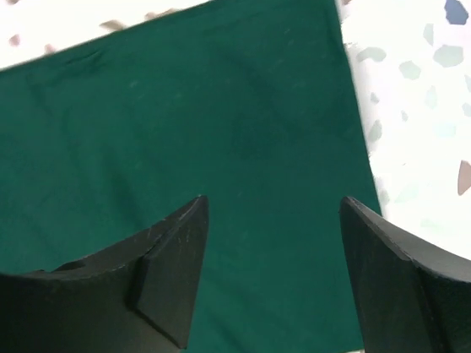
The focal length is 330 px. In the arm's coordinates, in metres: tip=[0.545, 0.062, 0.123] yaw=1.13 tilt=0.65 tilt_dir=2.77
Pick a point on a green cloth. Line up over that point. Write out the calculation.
Green cloth: pixel (222, 100)
Going straight down, the gripper lands at: (282, 158)
Error right in the image ≈ -0.042 m
Error up in the image ≈ 0.043 m
Image right, in the arm's axes = (cos(yaw), sin(yaw)) = (cos(1.13), sin(1.13)) = (0.427, 0.904)
Image up, in the arm's axes = (-sin(yaw), cos(yaw)) = (-0.904, 0.427)
Move = error right × image right + error up × image up = -0.042 × (0.427, 0.904) + 0.043 × (-0.904, 0.427) = (-0.057, -0.020) m
Target = tip + move = (0.545, 0.062) + (-0.057, -0.020) = (0.488, 0.042) m
Length of the move = √((-0.057)² + (-0.020)²) = 0.060 m
Lined up already (within 0.02 m)? 0.060 ≥ 0.02, so no
